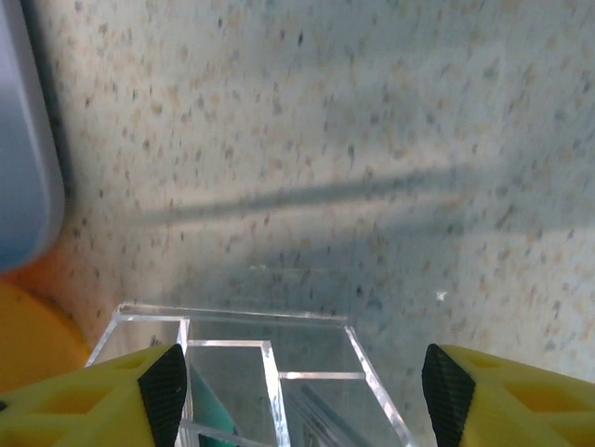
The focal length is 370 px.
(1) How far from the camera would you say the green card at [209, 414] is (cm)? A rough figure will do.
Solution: around 14 cm
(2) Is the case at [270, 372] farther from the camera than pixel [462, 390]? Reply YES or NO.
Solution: YES
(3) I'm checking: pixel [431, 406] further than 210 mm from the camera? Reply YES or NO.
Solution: NO
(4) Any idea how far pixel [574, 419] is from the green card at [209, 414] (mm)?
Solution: around 126 mm
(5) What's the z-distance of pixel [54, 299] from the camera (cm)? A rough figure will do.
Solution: around 15 cm
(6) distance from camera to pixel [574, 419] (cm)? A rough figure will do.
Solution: around 6 cm
